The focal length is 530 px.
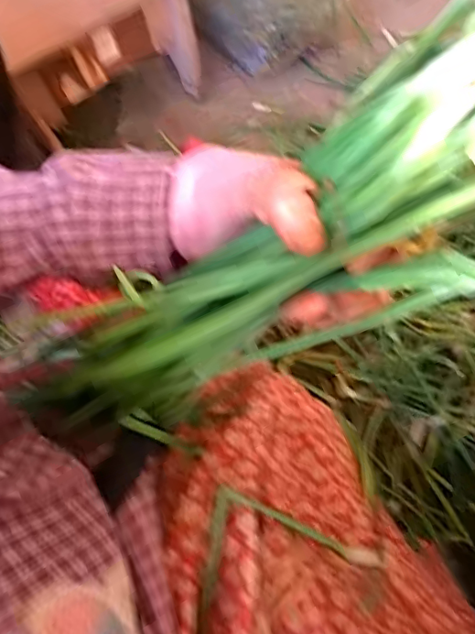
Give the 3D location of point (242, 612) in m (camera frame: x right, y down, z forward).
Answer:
(0.007, 0.180, 0.353)

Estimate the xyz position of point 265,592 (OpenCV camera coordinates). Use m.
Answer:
(0.023, 0.175, 0.365)

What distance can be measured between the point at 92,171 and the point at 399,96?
19.0 centimetres

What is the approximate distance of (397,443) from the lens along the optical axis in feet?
2.08

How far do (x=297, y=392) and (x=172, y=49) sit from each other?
0.61 m

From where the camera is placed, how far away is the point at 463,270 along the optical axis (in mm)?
212

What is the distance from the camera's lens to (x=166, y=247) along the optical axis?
12.90 inches

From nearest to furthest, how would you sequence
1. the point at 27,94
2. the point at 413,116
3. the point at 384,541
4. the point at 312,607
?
1. the point at 413,116
2. the point at 312,607
3. the point at 384,541
4. the point at 27,94

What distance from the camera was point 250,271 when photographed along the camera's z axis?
26.4cm

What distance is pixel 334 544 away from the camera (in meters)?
0.42

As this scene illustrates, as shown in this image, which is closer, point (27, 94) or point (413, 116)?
point (413, 116)

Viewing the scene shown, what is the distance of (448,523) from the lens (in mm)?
600

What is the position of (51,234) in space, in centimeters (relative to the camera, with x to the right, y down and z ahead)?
(-11.0, -5.4, 33.4)

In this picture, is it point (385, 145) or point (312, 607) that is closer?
point (385, 145)

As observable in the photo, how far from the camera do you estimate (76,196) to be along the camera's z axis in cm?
32.0

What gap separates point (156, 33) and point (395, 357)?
0.60 m

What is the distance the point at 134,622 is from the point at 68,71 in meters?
0.74

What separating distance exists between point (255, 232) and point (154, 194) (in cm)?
7.5

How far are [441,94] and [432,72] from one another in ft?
0.03

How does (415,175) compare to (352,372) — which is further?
(352,372)

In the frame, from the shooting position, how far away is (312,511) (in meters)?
0.46

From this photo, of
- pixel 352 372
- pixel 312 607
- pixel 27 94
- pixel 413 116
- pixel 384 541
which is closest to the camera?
pixel 413 116

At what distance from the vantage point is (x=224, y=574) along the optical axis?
0.37 metres
